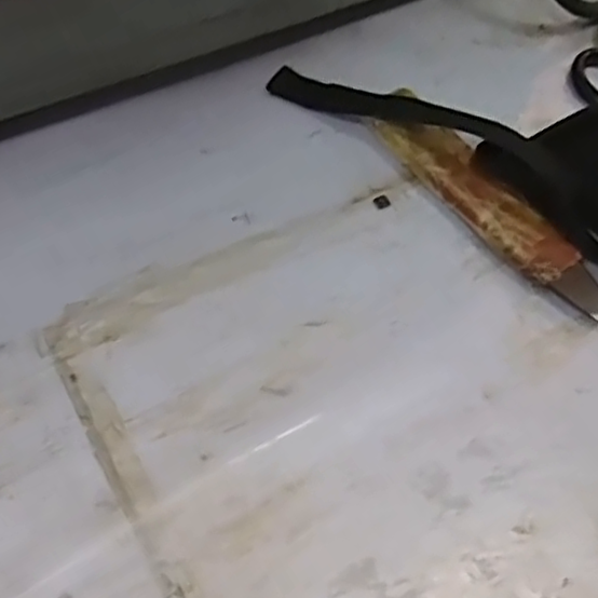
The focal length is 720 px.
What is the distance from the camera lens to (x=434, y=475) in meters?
0.338

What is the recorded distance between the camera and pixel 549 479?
0.335 m

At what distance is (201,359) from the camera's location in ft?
1.215

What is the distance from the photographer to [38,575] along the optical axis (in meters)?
0.316

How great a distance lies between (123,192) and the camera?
0.432 meters

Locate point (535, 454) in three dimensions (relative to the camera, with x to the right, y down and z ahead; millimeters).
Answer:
(116, 76, 341)

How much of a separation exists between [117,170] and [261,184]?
86 mm

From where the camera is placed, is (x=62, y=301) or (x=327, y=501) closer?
(x=327, y=501)

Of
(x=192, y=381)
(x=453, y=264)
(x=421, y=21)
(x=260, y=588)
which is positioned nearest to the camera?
(x=260, y=588)

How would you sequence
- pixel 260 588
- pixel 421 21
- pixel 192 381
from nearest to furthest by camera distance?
pixel 260 588 → pixel 192 381 → pixel 421 21

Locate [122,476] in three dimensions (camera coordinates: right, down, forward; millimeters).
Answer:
(-82, 83, 339)

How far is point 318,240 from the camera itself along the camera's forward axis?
41.3 cm

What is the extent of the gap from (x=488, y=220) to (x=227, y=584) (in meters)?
0.234

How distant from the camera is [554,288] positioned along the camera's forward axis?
0.380 m

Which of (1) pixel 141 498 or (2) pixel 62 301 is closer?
(1) pixel 141 498

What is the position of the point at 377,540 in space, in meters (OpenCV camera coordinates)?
(0.036, 0.111, 0.323)

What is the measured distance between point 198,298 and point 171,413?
6.7cm

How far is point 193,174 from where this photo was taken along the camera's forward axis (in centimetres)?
43.7

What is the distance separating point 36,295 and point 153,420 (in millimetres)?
99

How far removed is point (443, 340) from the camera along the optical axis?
0.374 m

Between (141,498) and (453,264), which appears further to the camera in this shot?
(453,264)

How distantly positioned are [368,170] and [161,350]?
0.543ft

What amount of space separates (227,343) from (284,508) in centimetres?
9.2
